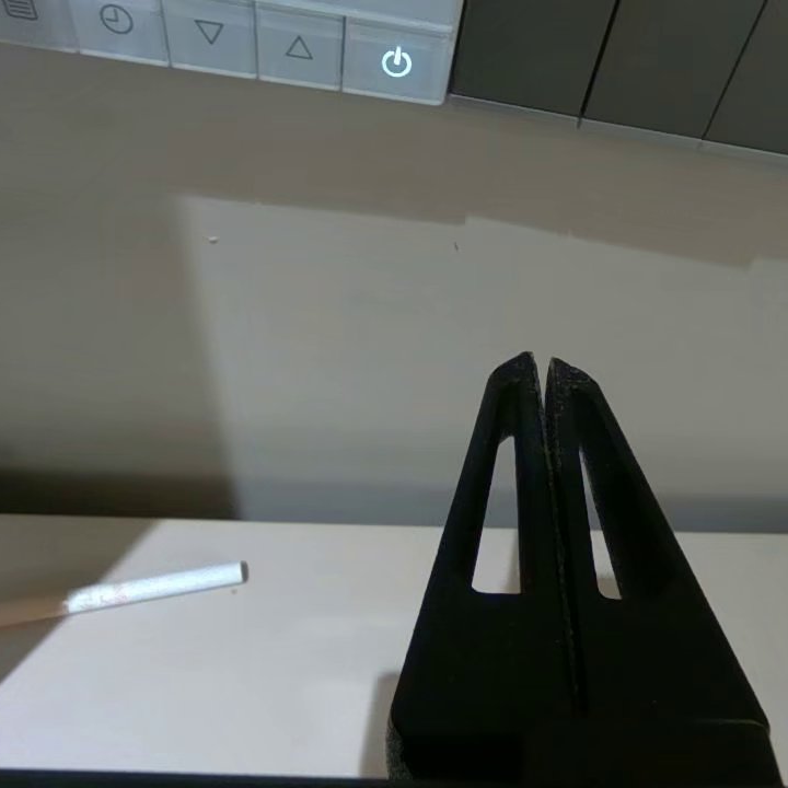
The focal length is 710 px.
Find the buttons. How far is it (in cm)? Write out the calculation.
Pixel: (244, 45)
Endpoints: (165, 39), (254, 39)
Apparent span = 254 - 165 = 89 px
Physical span: about 1.7 cm
Depth = focal length * physical span / apparent span = 710 * 1.7 / 89 = 13.6 cm
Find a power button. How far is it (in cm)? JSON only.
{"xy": [395, 62], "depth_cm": 14.2}
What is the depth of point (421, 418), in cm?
27.4
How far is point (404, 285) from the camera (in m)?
0.217
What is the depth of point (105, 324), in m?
0.219
